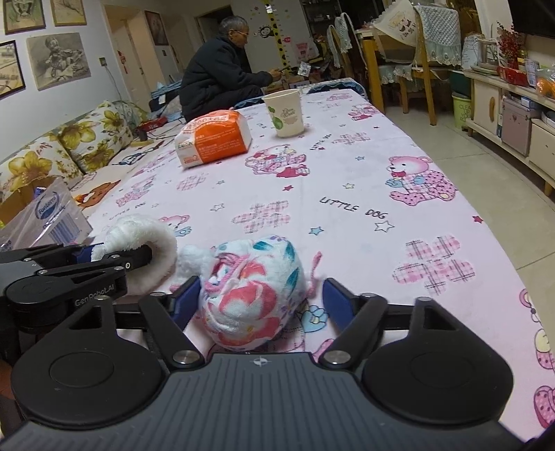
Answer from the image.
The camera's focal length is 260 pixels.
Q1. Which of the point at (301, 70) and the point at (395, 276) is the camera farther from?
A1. point at (301, 70)

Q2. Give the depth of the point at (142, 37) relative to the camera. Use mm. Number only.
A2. 2191

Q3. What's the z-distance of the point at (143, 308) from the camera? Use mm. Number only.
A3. 79

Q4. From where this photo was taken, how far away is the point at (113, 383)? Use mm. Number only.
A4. 41

